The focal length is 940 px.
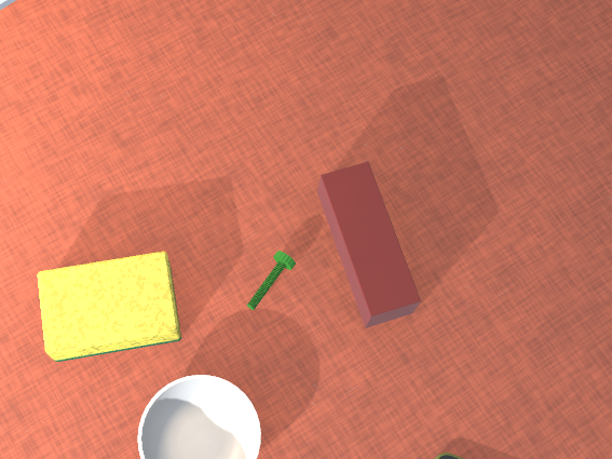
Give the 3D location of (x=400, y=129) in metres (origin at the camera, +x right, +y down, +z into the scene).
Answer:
(0.087, -0.092, 0.860)

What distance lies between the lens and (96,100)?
2.800 feet

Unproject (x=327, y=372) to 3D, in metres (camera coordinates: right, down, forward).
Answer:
(0.018, 0.119, 0.783)

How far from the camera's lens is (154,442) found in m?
0.75

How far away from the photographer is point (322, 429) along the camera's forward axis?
0.77 m

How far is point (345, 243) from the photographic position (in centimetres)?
77.7

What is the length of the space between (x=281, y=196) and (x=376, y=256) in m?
0.11

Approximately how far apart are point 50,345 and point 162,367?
0.09 m

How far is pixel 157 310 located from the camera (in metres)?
0.76

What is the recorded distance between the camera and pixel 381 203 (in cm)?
79.0

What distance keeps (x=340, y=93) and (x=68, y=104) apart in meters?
0.25

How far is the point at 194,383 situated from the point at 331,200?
18.9 cm

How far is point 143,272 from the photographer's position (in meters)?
0.77

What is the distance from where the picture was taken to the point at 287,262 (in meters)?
0.79
